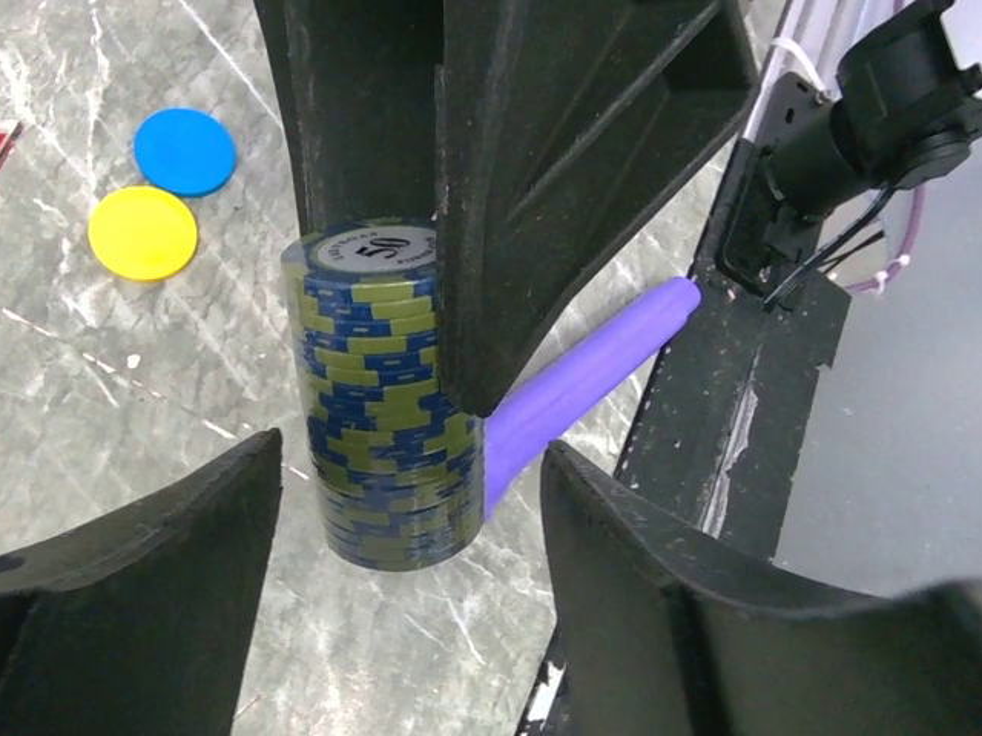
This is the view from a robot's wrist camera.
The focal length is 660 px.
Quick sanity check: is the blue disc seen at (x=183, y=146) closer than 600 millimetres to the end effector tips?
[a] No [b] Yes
b
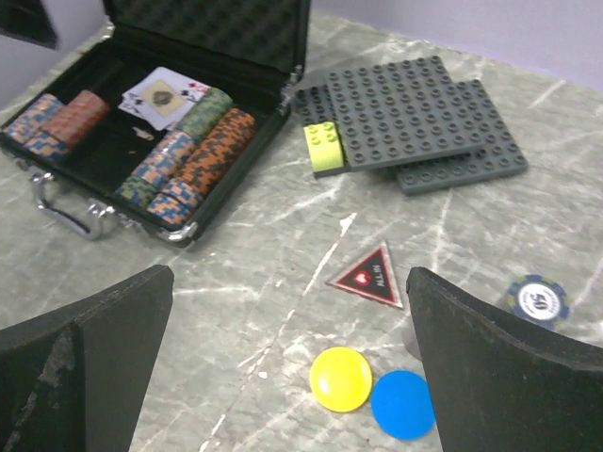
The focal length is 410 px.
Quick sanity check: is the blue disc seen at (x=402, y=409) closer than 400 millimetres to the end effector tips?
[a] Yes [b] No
a
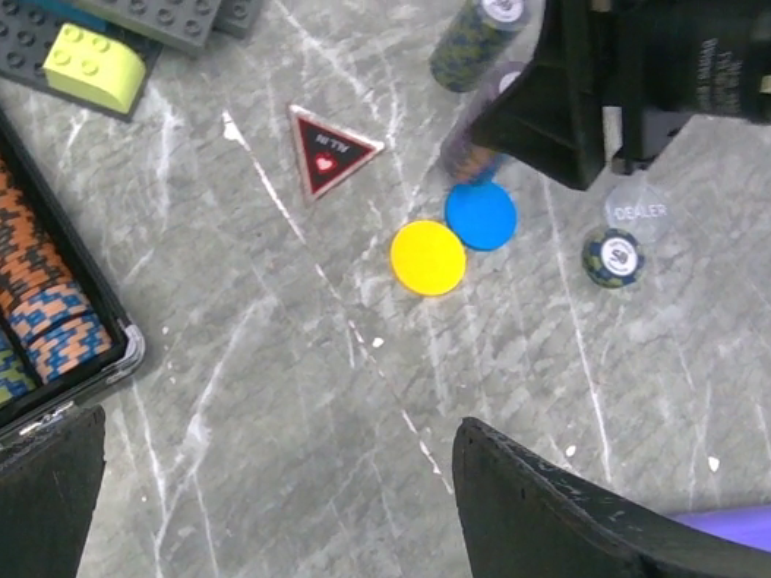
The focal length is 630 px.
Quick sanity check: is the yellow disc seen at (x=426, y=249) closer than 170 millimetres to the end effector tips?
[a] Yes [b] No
b
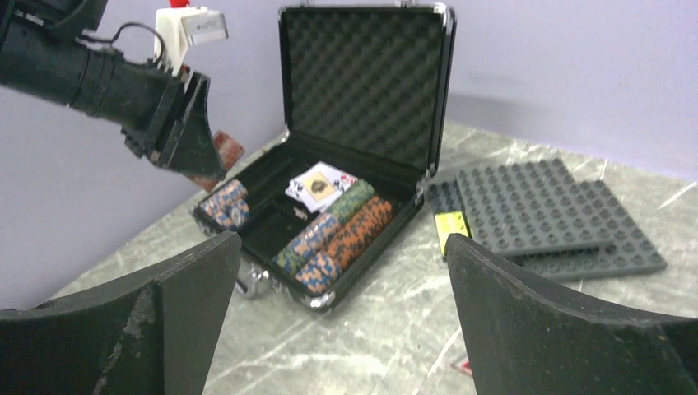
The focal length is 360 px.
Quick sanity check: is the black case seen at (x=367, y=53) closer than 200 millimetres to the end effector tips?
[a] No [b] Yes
a
